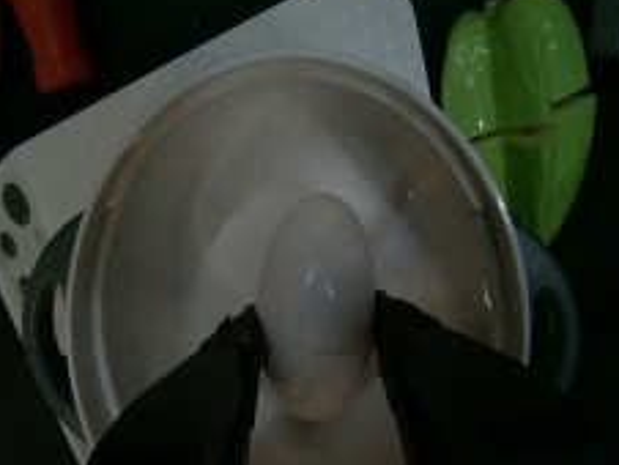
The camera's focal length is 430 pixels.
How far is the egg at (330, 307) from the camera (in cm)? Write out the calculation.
True span ≈ 3.5 cm
Opposite edges: (256, 307), (373, 307)
Span in the image = 373 - 256 = 117 px
Distance = focal length * true span / span in the image = 430 * 3.5 / 117 = 12.9 cm
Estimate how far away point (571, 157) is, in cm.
15.1
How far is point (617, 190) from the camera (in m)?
0.18
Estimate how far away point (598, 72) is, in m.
0.17
